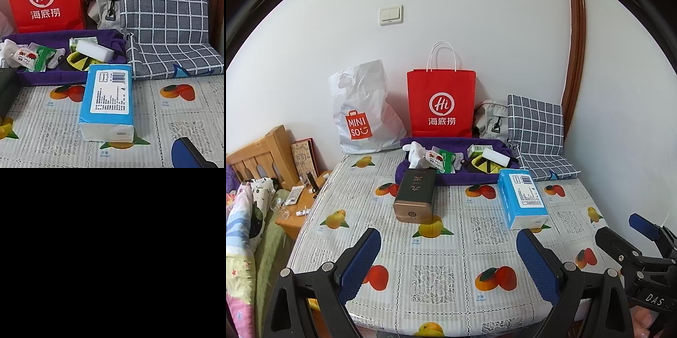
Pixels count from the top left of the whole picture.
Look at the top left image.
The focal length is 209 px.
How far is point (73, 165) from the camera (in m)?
0.329
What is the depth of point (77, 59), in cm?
53.0
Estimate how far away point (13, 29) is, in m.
0.692
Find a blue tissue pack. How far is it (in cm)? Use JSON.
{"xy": [107, 100], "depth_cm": 36.1}
